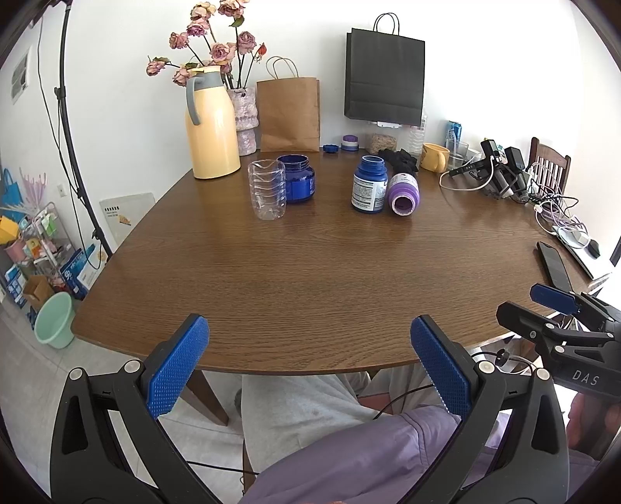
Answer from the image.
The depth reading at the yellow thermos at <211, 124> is 50.8 cm.
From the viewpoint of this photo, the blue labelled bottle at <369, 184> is 40.1 cm away.
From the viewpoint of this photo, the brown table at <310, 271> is 31.7 cm away.
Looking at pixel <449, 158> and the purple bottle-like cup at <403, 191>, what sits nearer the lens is the purple bottle-like cup at <403, 191>.
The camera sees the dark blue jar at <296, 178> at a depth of 43.2 cm.
